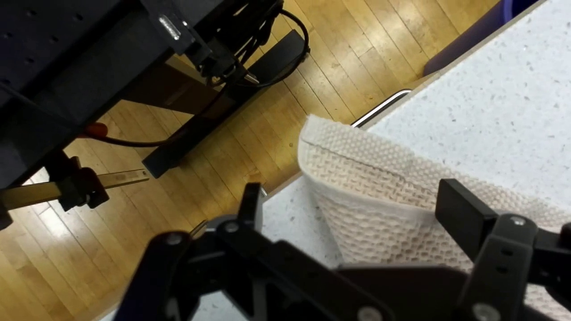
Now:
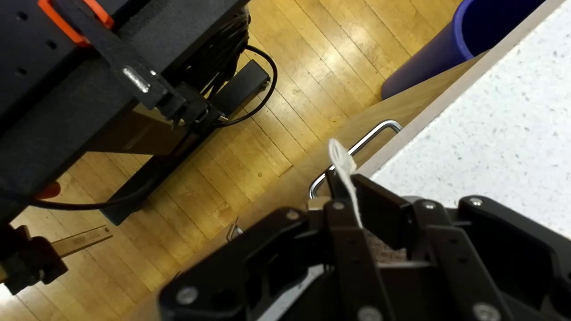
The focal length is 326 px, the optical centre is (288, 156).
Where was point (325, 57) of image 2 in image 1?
[369, 31]
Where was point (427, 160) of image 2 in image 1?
[421, 119]
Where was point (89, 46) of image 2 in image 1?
out of view
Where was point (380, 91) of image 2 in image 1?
[422, 71]
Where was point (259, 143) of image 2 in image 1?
[293, 114]
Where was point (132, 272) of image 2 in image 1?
[167, 222]
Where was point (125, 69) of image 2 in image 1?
[161, 18]
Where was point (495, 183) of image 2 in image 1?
[487, 147]
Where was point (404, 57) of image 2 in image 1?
[453, 36]
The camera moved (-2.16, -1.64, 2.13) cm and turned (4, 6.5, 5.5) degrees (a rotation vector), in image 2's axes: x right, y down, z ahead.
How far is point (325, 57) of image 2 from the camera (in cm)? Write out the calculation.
Same point in image 1: (369, 31)
Lens distortion: small
Corrected for the turn = (369, 31) rotated by (-4, -6.5, -5.5) degrees = (319, 53)
Disparity in x = 319 - 325 = -6 px, too small to triangulate
Estimated depth ~ 103.6 cm
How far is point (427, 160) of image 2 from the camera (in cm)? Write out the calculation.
Same point in image 1: (421, 119)
Lens distortion: small
Corrected for the turn = (421, 119) rotated by (-4, -6.5, -5.5) degrees = (376, 133)
Disparity in x = 376 - 427 = -51 px
Pixels from centre = 376 - 288 = 88 px
Depth = (focal length * move right - pixels from centre * move ahead) / disparity = (326 * (-2.16) - 88 * 2.13) / (-51) = (-704.16 - 187.44) / (-51) = -891.6 / (-51) = 17.5 cm
